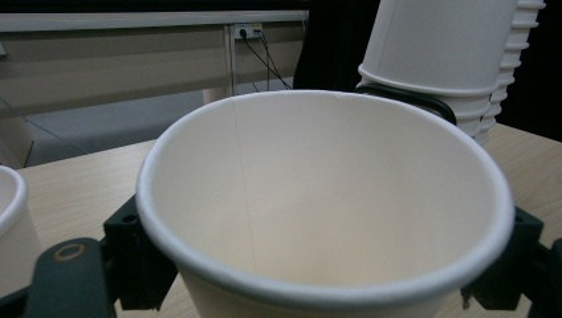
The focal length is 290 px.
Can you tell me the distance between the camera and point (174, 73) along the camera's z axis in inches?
55.26

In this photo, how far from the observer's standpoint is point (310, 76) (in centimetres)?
144.6

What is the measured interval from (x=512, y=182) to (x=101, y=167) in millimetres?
463

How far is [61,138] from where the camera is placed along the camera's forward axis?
1.683 m

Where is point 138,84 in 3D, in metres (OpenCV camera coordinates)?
(-0.665, -0.349, 1.344)

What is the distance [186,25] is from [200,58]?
0.163 meters

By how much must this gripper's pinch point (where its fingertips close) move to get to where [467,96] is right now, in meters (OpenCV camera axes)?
(0.094, -0.041, 0.047)

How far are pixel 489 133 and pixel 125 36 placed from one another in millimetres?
1371

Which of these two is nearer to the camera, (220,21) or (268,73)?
(220,21)

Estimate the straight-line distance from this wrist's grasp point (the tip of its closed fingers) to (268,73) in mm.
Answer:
1603

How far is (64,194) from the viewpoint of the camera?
0.290 m

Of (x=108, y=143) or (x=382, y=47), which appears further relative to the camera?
(x=108, y=143)

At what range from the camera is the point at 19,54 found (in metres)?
1.134

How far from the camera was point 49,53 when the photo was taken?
1161 millimetres

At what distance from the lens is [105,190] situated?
0.296m

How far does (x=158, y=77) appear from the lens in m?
1.374

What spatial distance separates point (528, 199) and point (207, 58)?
1.433 m

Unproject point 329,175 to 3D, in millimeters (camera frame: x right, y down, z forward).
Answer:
(22, 8, 125)

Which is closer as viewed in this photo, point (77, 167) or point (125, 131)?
point (77, 167)

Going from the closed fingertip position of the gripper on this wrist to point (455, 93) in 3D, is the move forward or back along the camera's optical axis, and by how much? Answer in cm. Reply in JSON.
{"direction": "forward", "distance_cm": 4.6}

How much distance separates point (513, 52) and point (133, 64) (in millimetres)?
1414

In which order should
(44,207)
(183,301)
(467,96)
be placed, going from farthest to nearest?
(44,207) > (183,301) > (467,96)

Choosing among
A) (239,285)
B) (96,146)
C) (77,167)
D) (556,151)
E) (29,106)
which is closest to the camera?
(239,285)

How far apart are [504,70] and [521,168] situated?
6.78 inches

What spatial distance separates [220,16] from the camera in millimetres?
1359

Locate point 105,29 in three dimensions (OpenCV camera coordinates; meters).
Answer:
(-0.736, -0.543, 1.200)

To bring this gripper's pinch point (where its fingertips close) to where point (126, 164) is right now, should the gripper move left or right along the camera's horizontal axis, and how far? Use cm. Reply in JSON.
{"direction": "left", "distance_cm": 19.3}
